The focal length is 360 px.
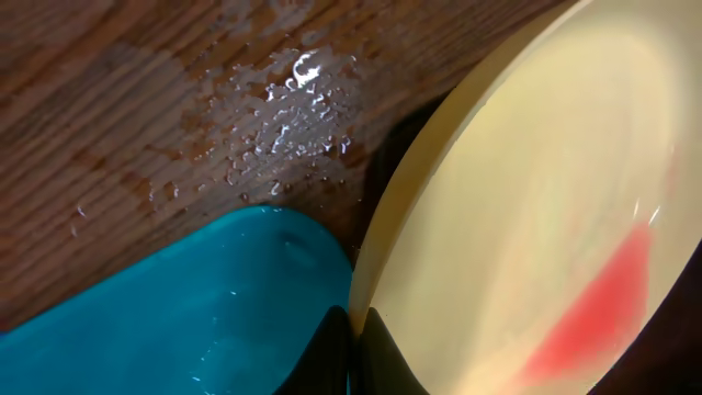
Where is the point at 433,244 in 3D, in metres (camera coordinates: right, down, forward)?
(0.024, 0.013, 0.106)

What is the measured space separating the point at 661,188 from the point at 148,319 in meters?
0.258

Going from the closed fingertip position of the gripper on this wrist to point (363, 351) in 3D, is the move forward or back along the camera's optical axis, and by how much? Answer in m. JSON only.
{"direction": "back", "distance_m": 0.026}

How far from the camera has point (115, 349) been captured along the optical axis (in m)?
0.198

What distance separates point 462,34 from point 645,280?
0.525 ft

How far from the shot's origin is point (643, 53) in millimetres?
110

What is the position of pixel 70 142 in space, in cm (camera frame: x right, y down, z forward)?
(-15.3, -3.1, 19.1)

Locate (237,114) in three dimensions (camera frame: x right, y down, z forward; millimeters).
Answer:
(-65, -47, 200)

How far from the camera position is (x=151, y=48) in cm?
19.2

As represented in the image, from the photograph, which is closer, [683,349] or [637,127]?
[637,127]

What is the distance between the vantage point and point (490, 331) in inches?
5.41

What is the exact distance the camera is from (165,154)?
0.197 metres

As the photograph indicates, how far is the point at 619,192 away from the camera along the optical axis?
0.141 meters

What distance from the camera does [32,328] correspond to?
0.614 ft

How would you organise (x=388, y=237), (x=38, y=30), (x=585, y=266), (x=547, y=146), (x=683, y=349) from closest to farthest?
(x=388, y=237), (x=547, y=146), (x=585, y=266), (x=38, y=30), (x=683, y=349)

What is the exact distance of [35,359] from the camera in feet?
0.631

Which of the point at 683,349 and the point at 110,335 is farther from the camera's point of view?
the point at 683,349

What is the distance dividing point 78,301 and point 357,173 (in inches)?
6.55

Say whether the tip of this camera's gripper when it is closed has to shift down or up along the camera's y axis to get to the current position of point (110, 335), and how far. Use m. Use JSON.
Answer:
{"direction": "down", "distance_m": 0.043}

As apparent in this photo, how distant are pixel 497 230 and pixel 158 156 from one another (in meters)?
0.178

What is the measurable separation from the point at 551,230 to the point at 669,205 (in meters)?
0.061

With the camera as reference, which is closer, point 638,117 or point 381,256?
point 381,256

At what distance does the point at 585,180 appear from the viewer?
132mm

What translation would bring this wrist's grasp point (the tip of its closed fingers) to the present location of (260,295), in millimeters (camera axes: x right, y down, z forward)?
(-52, 22, 111)

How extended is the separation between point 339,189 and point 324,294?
0.062 metres

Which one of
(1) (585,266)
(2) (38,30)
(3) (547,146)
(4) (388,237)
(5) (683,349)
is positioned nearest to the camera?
(4) (388,237)

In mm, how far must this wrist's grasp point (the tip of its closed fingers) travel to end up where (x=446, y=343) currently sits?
50
